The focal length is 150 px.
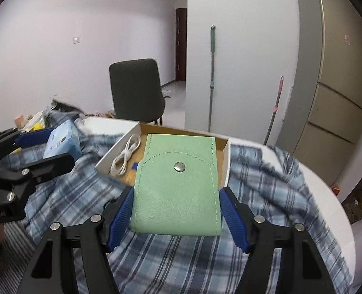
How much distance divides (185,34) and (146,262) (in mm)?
4208

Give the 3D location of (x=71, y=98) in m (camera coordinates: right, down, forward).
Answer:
(-1.300, -0.592, 1.408)

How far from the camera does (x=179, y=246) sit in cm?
19.2

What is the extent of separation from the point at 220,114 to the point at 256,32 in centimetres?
83.8

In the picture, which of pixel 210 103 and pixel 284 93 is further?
pixel 210 103

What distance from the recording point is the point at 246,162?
33.5 centimetres

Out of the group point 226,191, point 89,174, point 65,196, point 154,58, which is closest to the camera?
point 226,191

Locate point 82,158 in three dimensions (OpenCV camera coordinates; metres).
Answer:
(-0.229, 0.026, 0.300)

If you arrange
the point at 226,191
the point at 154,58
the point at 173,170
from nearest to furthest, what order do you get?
1. the point at 226,191
2. the point at 173,170
3. the point at 154,58

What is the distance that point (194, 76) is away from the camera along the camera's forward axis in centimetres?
125.9

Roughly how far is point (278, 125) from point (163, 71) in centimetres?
294.3

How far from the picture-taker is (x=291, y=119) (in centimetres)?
93.5

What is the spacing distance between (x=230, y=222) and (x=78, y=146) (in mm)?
140

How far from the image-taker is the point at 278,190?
235 mm

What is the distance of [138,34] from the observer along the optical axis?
6.756 feet

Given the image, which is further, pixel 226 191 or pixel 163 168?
pixel 163 168

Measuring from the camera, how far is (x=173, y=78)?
151.09 inches

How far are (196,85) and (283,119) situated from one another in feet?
2.851

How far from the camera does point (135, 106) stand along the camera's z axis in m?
1.103

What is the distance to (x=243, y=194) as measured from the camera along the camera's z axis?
27.3 centimetres

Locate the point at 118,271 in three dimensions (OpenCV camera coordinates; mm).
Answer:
(-89, 179, 148)

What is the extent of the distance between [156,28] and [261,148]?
3313mm

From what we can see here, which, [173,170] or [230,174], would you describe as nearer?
[173,170]
